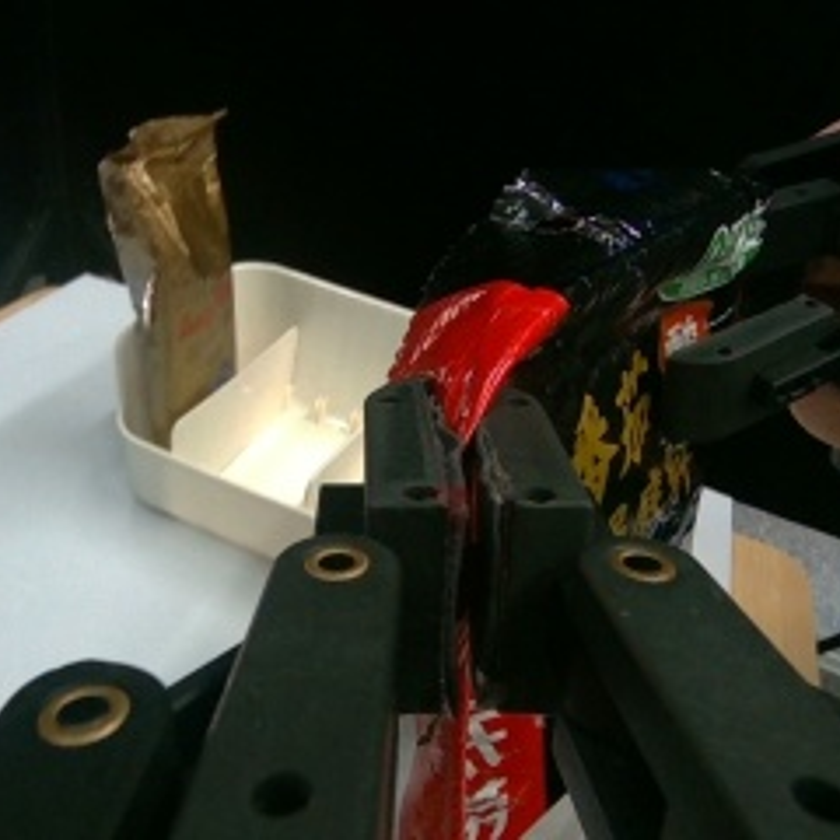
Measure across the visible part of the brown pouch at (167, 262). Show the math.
Actual span ≈ 14.1 cm
Opposite edges: (159, 120), (177, 420)
Apparent span = √((177 − 159)² + (420 − 120)²) = 301 px
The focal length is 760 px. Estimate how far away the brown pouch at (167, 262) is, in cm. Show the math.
Depth = focal length × actual span ÷ apparent span = 760 × 14.1 ÷ 301 = 35.6 cm
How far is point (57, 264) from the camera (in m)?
1.524
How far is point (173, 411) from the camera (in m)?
0.379
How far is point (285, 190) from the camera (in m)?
1.101
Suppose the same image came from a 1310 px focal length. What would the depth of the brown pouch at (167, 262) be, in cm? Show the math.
Depth = focal length × actual span ÷ apparent span = 1310 × 14.1 ÷ 301 = 61.4 cm
